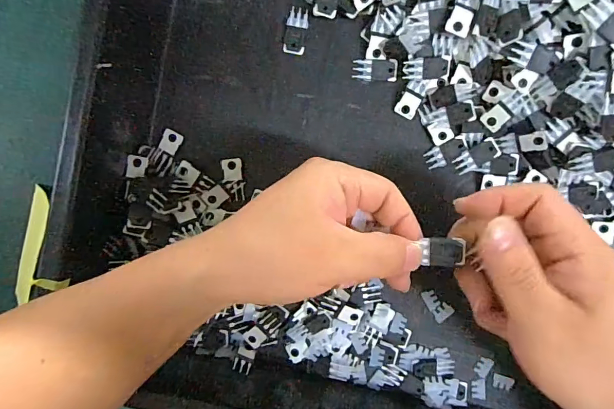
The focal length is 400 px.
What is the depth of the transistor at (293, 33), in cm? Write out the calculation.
Endpoints: (300, 6), (291, 54)
Real size ≈ 3.8 cm
Apparent size = √((300 − 291)² + (54 − 6)²) = 49 px
Distance from the camera = focal length × real size / apparent size = 400 × 3.8 / 49 = 31.0 cm
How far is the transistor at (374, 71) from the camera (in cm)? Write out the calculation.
Endpoints: (352, 69), (397, 70)
Real size ≈ 3.4 cm
Apparent size = √((397 − 352)² + (70 − 69)²) = 45 px
Distance from the camera = focal length × real size / apparent size = 400 × 3.4 / 45 = 30.2 cm
